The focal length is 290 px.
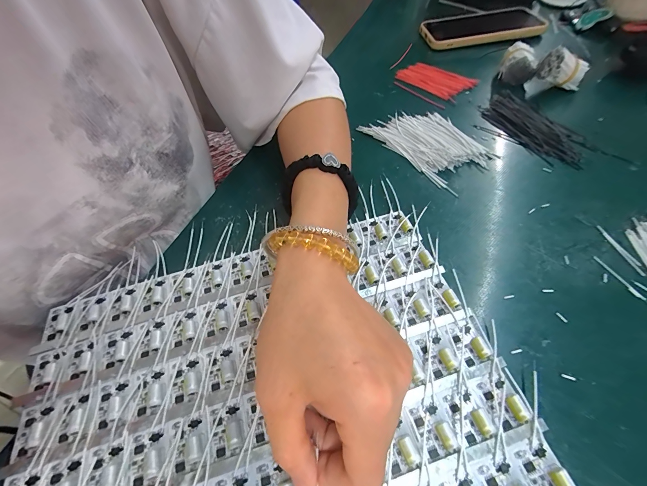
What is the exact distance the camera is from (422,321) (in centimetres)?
20.1

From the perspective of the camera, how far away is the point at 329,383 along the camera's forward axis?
11.9cm

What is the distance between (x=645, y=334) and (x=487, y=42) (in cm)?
43.1

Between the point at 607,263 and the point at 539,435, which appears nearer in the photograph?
the point at 539,435

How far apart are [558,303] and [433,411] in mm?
121

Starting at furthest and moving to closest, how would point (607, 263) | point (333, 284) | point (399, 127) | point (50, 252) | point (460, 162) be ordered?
point (399, 127) > point (460, 162) > point (607, 263) > point (50, 252) > point (333, 284)

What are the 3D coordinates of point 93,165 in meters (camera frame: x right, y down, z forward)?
(-0.146, -0.049, 0.185)

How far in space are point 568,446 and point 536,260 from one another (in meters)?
0.122

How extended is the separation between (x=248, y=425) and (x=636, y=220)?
1.103 feet

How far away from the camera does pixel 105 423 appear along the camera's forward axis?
0.576 feet

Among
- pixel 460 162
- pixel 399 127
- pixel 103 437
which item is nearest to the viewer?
pixel 103 437

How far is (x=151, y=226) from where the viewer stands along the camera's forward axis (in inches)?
9.69

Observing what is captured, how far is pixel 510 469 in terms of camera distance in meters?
0.155

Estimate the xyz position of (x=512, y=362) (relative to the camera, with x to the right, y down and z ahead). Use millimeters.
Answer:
(121, 76, 186)

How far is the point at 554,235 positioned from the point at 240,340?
0.255 meters

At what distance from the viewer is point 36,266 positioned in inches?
7.82

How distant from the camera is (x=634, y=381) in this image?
175mm

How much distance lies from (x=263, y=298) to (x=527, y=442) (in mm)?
181

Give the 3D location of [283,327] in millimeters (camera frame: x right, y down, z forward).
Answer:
(-18, 39, 133)

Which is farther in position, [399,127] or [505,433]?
[399,127]

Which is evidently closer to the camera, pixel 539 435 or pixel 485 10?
pixel 539 435

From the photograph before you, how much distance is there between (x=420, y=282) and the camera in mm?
218

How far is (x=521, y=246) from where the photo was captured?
0.228 metres
